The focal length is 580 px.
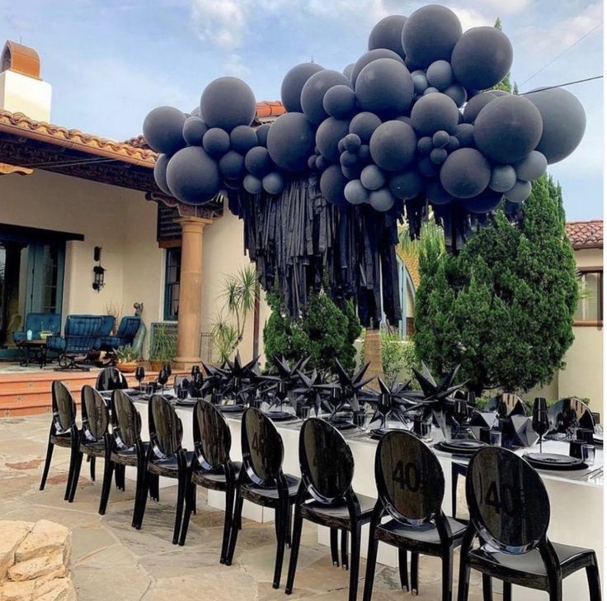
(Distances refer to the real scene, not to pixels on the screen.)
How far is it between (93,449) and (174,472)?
2.65 ft

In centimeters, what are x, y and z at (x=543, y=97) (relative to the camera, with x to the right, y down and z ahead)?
(112, -94, 270)

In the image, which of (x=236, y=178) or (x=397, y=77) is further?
(x=236, y=178)

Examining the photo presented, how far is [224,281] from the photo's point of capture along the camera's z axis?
31.6 feet

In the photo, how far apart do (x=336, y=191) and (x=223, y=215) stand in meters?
7.07

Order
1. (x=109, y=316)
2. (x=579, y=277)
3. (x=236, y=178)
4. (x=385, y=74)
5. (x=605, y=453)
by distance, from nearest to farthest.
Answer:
1. (x=605, y=453)
2. (x=385, y=74)
3. (x=236, y=178)
4. (x=579, y=277)
5. (x=109, y=316)

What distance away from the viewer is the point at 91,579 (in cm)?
266

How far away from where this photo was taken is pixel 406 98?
274cm

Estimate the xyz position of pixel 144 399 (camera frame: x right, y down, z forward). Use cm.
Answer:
(-113, 70, 412)

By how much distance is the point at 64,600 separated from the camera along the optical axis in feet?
6.39

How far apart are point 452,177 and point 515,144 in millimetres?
293

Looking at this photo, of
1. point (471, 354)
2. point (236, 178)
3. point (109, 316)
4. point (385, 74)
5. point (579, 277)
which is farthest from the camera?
point (109, 316)

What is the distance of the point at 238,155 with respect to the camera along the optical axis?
334 centimetres

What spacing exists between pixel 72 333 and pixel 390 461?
789 cm

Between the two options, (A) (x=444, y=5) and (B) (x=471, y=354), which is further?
(B) (x=471, y=354)

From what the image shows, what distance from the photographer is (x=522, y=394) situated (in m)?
6.58

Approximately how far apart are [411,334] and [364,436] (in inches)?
274

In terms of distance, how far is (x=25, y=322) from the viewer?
397 inches

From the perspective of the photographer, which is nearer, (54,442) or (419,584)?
(419,584)

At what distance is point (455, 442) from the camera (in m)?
2.68

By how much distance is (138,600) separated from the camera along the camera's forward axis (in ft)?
8.04

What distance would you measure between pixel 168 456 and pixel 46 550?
1.16 meters

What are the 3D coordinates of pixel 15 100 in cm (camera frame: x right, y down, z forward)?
(-529, -367, 1066)
